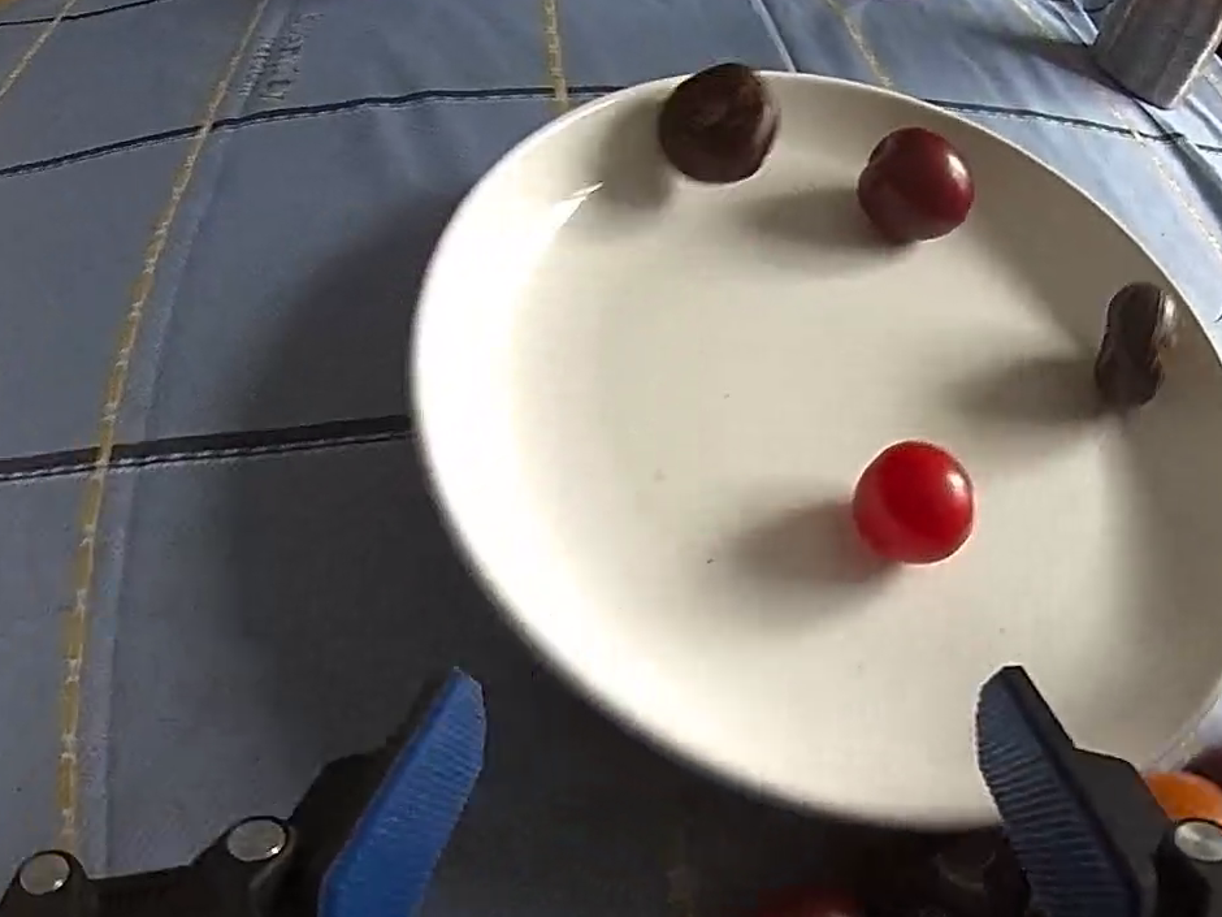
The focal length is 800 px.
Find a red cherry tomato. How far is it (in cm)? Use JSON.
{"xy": [917, 491], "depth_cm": 18.9}
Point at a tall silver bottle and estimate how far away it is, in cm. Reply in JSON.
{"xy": [1177, 3], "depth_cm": 36.1}
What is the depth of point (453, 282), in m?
0.19
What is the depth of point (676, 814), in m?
0.17
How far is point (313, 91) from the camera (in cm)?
28.2
